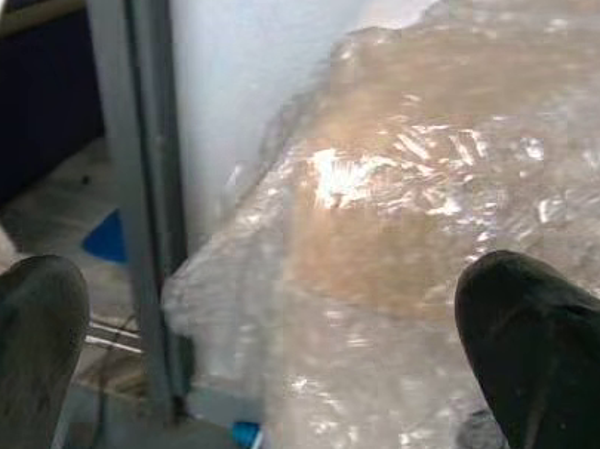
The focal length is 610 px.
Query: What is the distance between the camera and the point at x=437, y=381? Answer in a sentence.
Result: The range from the camera to the point at x=437, y=381 is 156 mm.
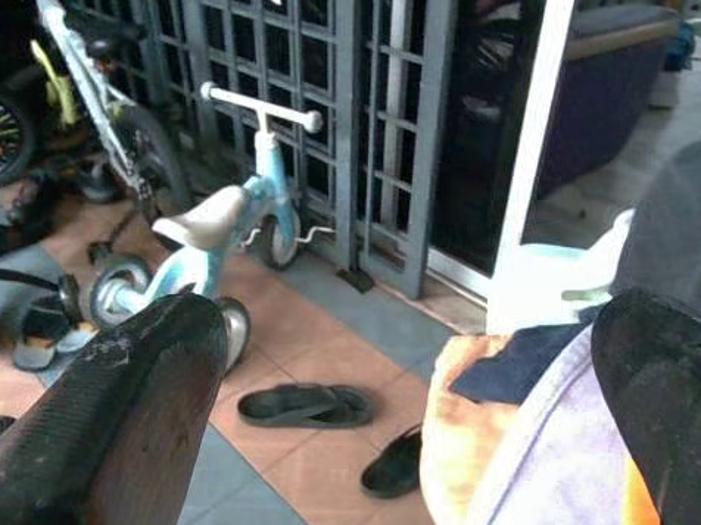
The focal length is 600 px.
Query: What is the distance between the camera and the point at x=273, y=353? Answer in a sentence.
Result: The range from the camera to the point at x=273, y=353 is 1151 mm.
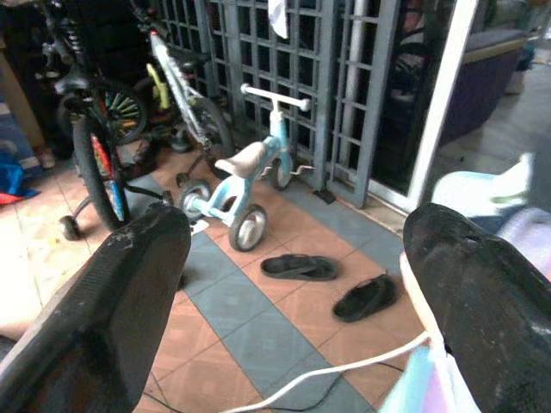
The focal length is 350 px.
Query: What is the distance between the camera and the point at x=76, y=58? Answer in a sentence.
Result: The range from the camera to the point at x=76, y=58 is 1216 mm.
